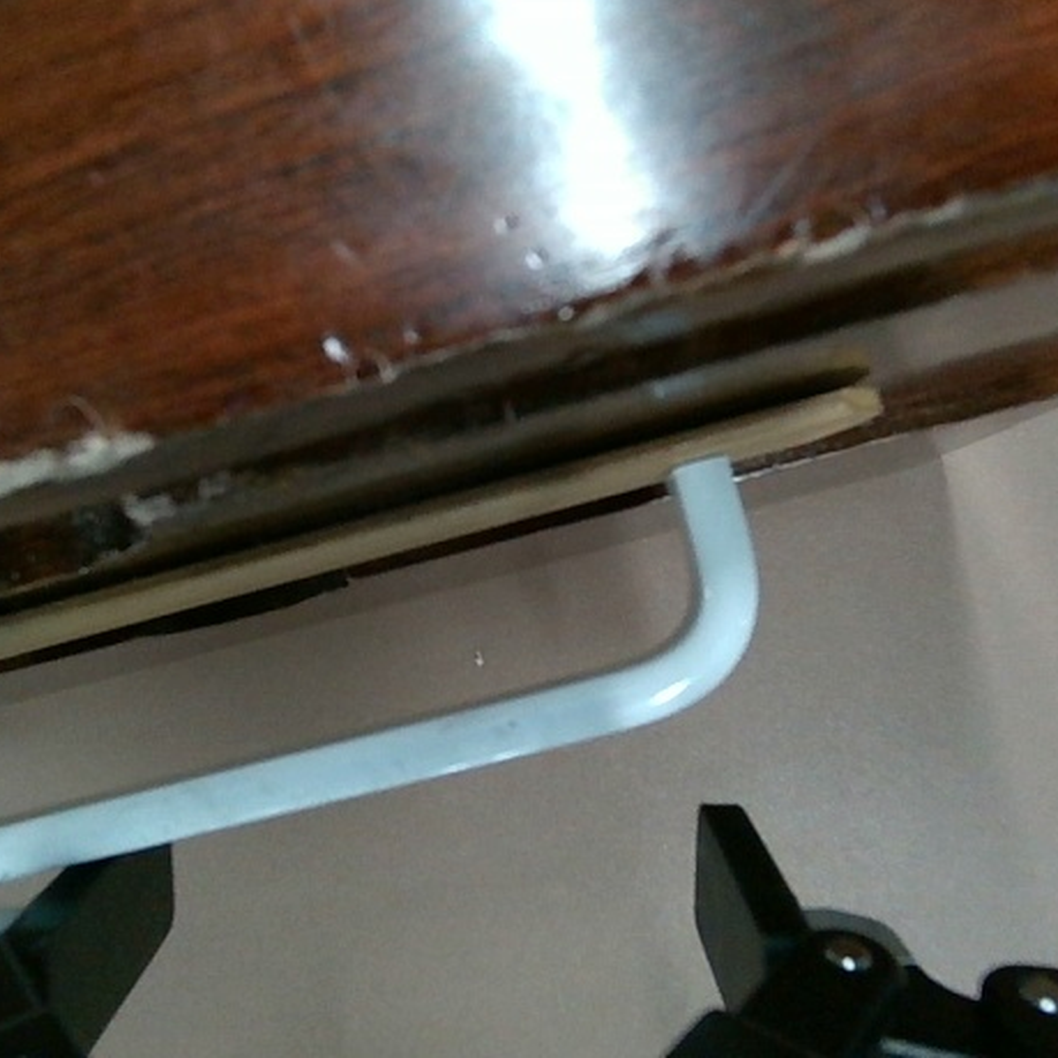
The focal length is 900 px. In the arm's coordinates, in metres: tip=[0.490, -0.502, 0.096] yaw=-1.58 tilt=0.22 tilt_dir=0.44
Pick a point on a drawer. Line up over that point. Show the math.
Drawer: pixel (323, 556)
Spot straight below the gripper: (492, 757)
Offset right in the picture ≈ -0.004 m
Offset up in the picture ≈ 0.052 m
Picture right, in the arm's axes = (cos(yaw), sin(yaw)) = (cos(-1.58), sin(-1.58)) = (-0.009, -1.000)
Picture up, in the arm's axes = (-sin(yaw), cos(yaw)) = (1.000, -0.009)
Move = offset right × picture right + offset up × picture up = -0.004 × (-0.009, -1.000) + 0.052 × (1.000, -0.009) = (0.052, 0.004) m
Target = tip + move = (0.490, -0.502) + (0.052, 0.004) = (0.542, -0.498) m
Distance to move = √(0.052² + 0.004²) = 0.052 m
Lined up before moving (within 0.02 m)? 0.052 ≥ 0.02, so no
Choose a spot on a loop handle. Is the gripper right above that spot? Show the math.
Loop handle: pixel (436, 745)
Spot straight below the gripper: (492, 757)
Offset right in the picture ≈ 0.009 m (measured in the arm's xy plane; from this camera angle, the point appears left of the landing spot)
Offset up in the picture ≈ 0.027 m
Picture right, in the arm's axes = (cos(yaw), sin(yaw)) = (cos(-1.58), sin(-1.58)) = (-0.009, -1.000)
Picture up, in the arm's axes = (-sin(yaw), cos(yaw)) = (1.000, -0.009)
Move = offset right × picture right + offset up × picture up = 0.009 × (-0.009, -1.000) + 0.027 × (1.000, -0.009) = (0.027, -0.009) m
Target = tip + move = (0.490, -0.502) + (0.027, -0.009) = (0.517, -0.511) m
Distance to move = √(0.027² + (-0.009)²) = 0.028 m
Lined up (within 0.02 m)? 0.028 ≥ 0.02, so no
